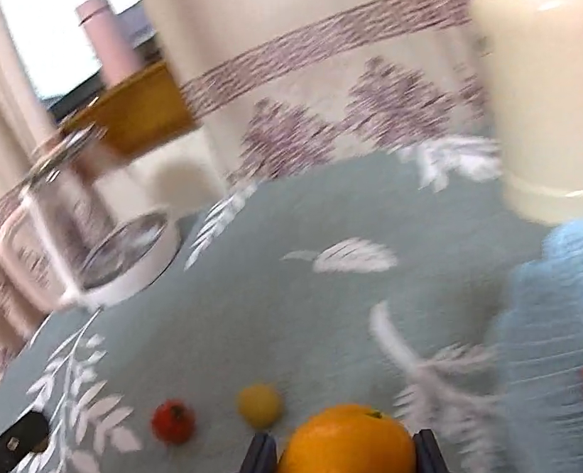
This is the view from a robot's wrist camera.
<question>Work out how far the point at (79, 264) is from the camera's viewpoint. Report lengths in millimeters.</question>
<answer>482</answer>
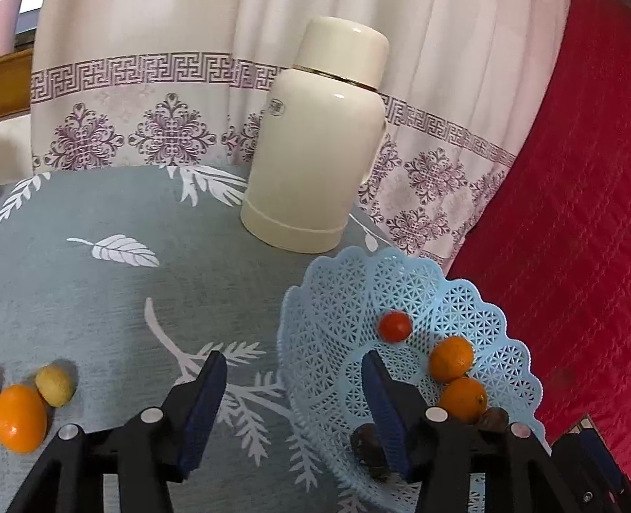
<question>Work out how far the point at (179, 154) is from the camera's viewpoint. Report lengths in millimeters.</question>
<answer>438</answer>
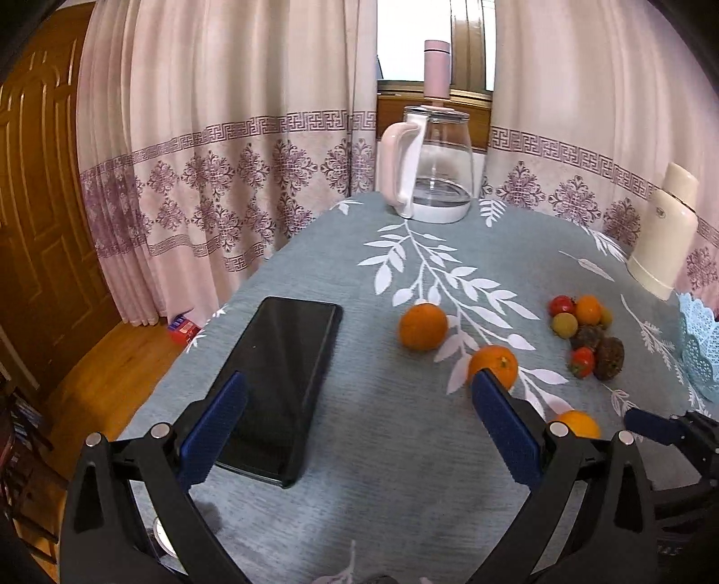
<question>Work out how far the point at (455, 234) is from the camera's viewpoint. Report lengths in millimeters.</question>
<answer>388</answer>
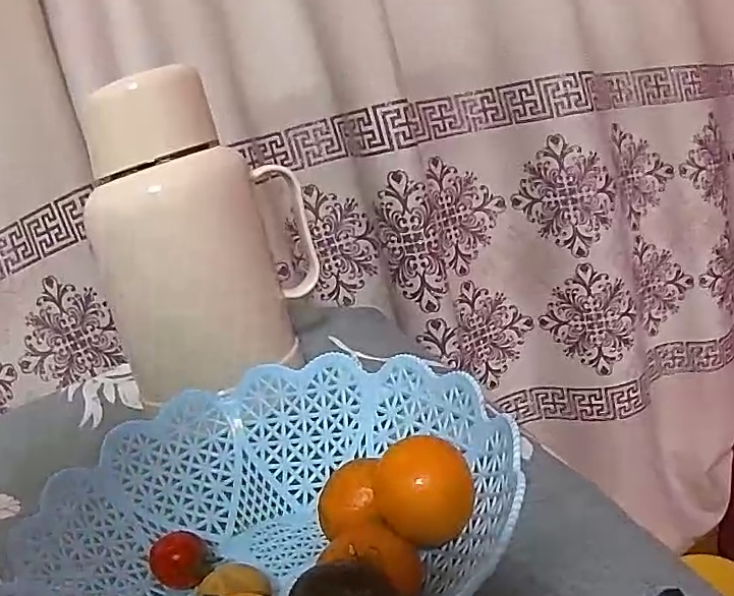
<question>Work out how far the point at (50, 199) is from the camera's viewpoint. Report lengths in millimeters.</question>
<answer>572</answer>
